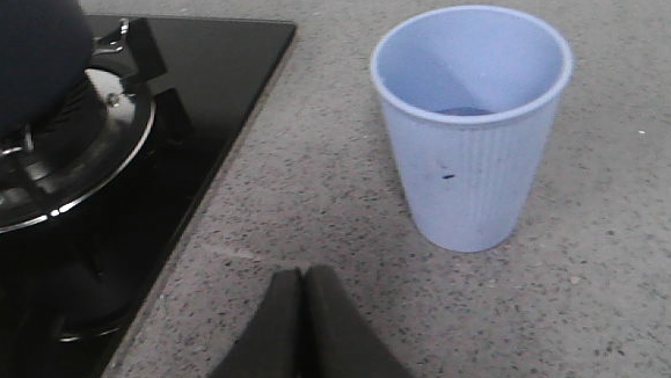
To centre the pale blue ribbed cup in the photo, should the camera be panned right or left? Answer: right
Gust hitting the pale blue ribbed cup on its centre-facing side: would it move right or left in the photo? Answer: right
